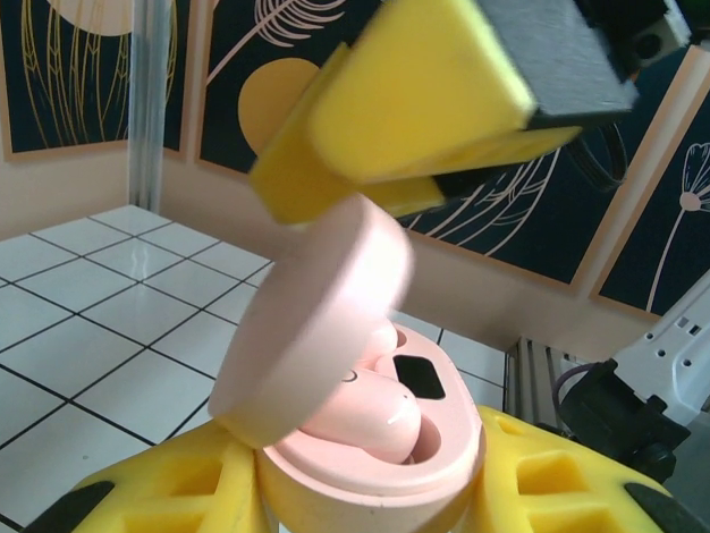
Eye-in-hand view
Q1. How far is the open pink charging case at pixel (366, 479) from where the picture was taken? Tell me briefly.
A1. 6.0 centimetres.

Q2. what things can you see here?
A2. pink earbud case, an earbud, yellow grippers, white tiles, wall art, part of a white robot arm

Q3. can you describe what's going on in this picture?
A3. a yellow gripper is holding a pale pink earbud case with its lid tilted open, while another yellow gripper reaches in from above. behind them is a white tiled surface with dark grout lines. the wall at the back has dark botanical-style art prints on it.

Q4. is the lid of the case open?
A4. yes, it's open

